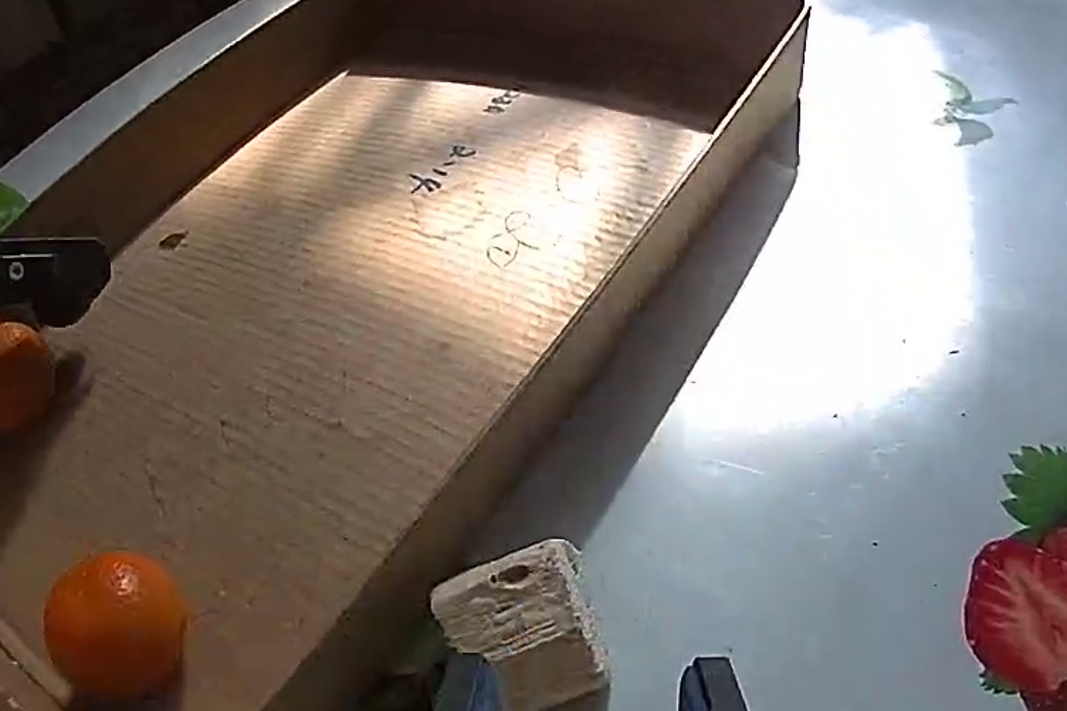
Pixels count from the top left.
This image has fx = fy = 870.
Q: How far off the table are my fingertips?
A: 0.038 meters
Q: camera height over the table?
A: 0.163 meters
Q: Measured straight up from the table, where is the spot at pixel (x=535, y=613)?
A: 0.028 meters
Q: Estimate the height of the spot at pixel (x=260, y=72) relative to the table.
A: 0.020 meters
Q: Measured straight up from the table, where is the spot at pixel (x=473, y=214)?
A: 0.000 meters
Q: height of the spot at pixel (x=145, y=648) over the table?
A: 0.017 meters
